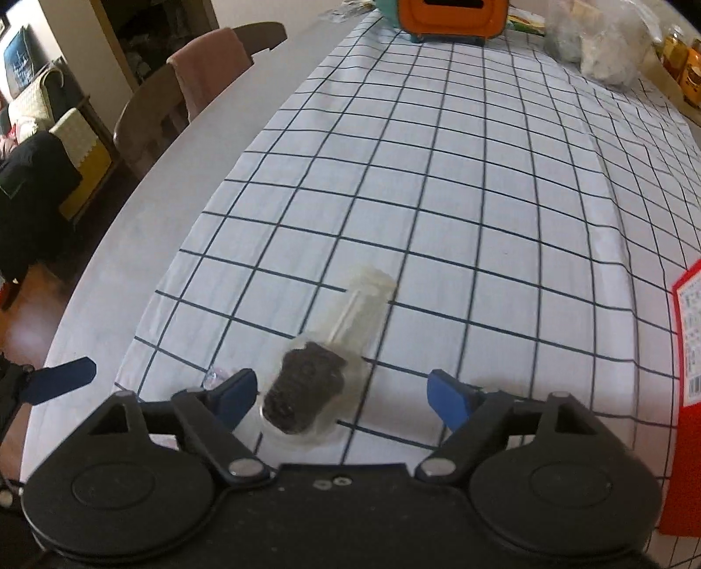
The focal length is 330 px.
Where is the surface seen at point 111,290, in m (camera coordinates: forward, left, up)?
(0.228, 0.201, 0.005)

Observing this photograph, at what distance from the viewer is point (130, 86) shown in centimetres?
134.1

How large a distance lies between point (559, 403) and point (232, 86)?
0.49 m

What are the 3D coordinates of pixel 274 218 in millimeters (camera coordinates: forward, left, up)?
(238, 53, 59)

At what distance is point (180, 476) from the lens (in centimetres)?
4.9

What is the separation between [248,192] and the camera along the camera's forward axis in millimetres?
255

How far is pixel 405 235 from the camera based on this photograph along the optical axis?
0.22 metres

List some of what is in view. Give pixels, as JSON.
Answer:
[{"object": "clear wrapper", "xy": [306, 385]}, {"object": "red box", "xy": [688, 350]}]

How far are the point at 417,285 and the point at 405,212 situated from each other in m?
0.06

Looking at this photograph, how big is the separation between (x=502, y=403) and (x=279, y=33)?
767mm

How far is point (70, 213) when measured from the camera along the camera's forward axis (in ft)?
3.75

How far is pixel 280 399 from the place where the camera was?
0.17 meters

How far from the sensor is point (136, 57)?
1.96 metres

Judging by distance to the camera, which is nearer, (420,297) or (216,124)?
(420,297)

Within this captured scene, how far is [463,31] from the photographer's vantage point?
0.35 metres

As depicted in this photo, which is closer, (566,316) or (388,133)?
(566,316)

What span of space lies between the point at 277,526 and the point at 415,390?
14.1cm
